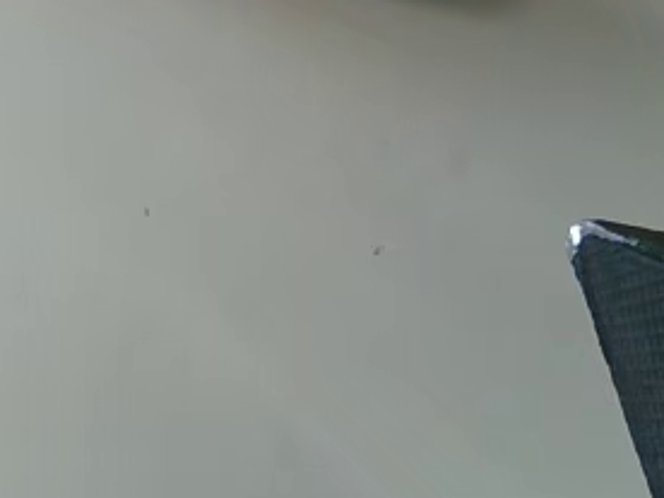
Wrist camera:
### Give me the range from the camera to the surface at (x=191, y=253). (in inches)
7.7 inches.

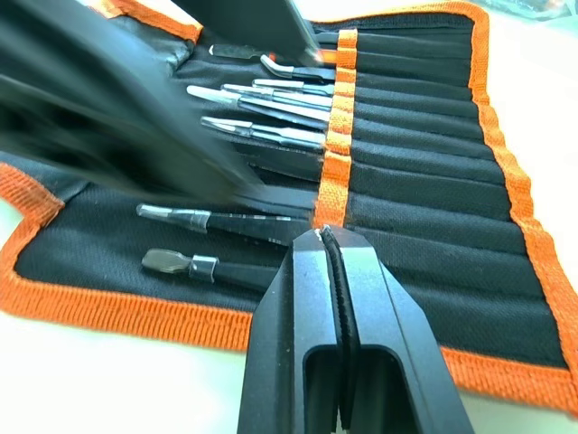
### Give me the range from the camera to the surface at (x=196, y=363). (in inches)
3.7 inches.

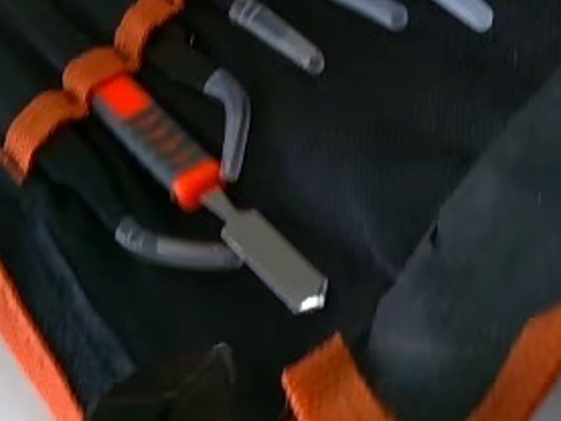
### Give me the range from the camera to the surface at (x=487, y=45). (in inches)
5.5 inches.

